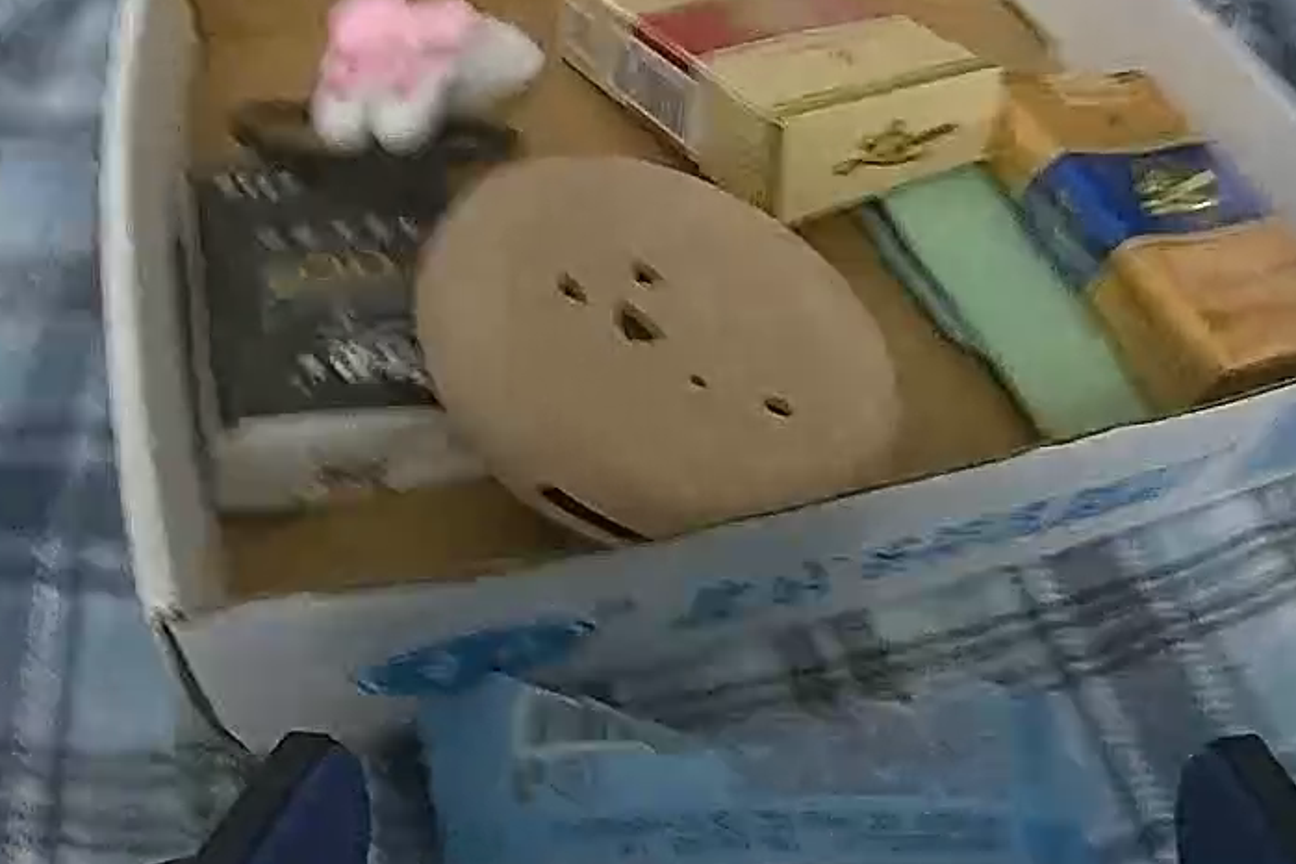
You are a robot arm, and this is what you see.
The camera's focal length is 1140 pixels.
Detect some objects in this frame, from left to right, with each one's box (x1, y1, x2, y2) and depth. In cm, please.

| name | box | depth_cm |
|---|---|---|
| black box | [189, 156, 480, 512] | 15.7 |
| round beige object | [417, 158, 899, 543] | 16.7 |
| green sponge | [868, 167, 1150, 439] | 22.7 |

